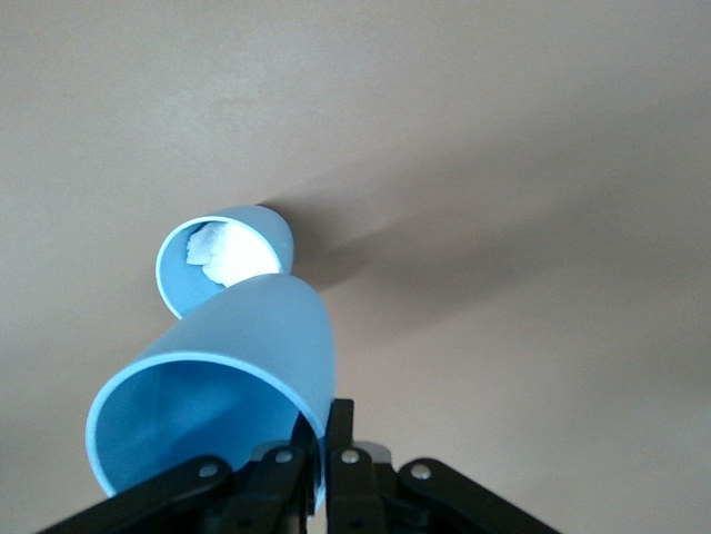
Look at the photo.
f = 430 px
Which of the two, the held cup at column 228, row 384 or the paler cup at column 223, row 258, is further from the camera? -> Looking at the held cup at column 228, row 384 and the paler cup at column 223, row 258, the one further back is the paler cup.
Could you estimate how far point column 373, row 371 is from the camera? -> Along the camera's viewing axis, point column 373, row 371 is 0.402 m out.
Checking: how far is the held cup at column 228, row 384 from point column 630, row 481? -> From the held cup at column 228, row 384 to point column 630, row 481 it is 0.448 m.
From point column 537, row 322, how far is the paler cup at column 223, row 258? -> The 3D distance between point column 537, row 322 and the paler cup at column 223, row 258 comes to 0.273 m.
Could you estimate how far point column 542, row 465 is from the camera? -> The camera is separated from point column 542, row 465 by 0.431 m.
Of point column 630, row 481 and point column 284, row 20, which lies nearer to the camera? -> Depth-wise, of point column 630, row 481 and point column 284, row 20, the nearer is point column 284, row 20.
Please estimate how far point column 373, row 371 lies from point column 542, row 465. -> Taking depth into account, point column 373, row 371 and point column 542, row 465 are 0.202 m apart.
